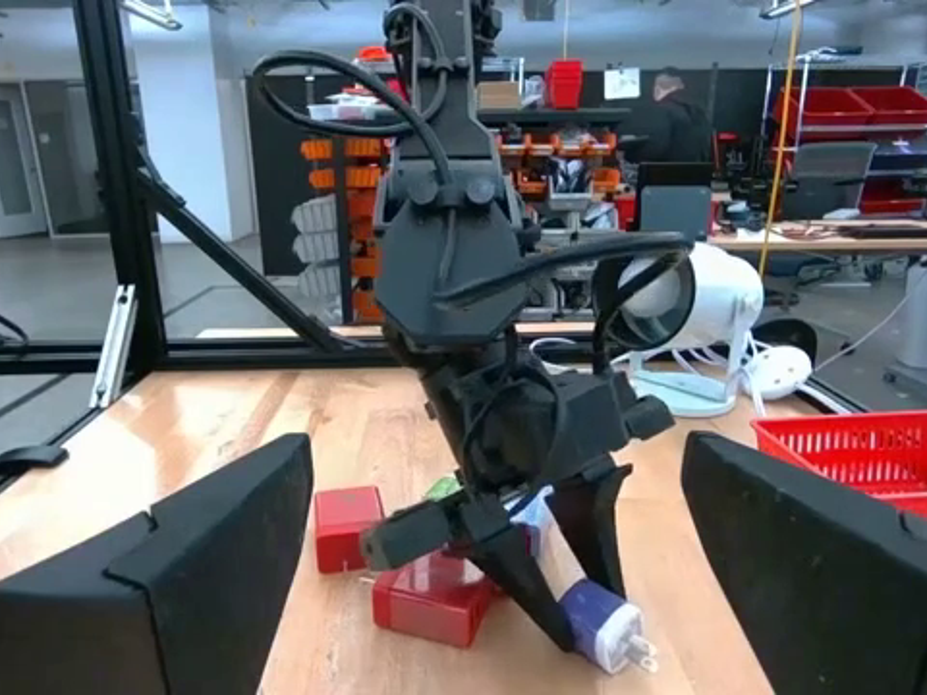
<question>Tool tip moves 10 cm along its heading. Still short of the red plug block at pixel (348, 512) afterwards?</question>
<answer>Yes.</answer>
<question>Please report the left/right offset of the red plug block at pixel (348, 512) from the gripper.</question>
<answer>2.6 in to the left.</answer>
